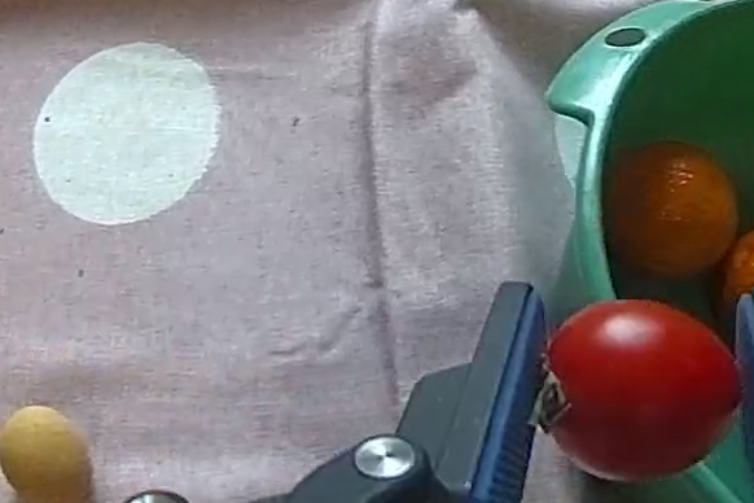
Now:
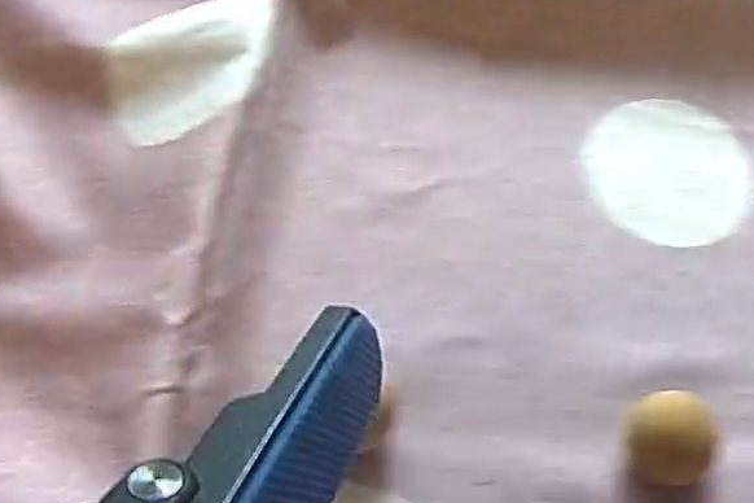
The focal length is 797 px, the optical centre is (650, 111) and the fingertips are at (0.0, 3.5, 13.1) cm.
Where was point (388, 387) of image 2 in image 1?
out of view
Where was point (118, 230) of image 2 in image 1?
out of view
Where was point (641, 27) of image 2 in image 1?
out of view
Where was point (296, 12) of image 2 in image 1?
out of view
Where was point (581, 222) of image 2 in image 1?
[19, 200]
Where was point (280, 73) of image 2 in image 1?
out of view
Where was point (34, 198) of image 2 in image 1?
out of view
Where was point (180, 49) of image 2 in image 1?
out of view
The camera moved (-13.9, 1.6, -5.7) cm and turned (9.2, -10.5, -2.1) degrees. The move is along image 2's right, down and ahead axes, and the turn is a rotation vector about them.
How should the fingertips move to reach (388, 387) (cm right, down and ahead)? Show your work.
In image 1: out of view, so can't triangulate
Depth ≈ 21.1 cm
Right of the camera ≈ -7.6 cm
Down from the camera ≈ 8.0 cm
Offset = (right, down, depth) - fingertips = (-7.6, 8.0, 21.1) - (0.0, 3.5, 13.1) = (-7.6, 4.5, 8.0) cm
Would closing now pinch that exact spot? no
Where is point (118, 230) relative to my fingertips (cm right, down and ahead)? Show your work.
In image 1: out of view, so can't triangulate
Depth ≈ 19.6 cm
Right of the camera ≈ -15.8 cm
Down from the camera ≈ 3.5 cm
Offset = (right, down, depth) - fingertips = (-15.8, 3.5, 19.6) - (0.0, 3.5, 13.1) = (-15.8, 0.0, 6.5) cm
Would closing now pinch that exact spot? no
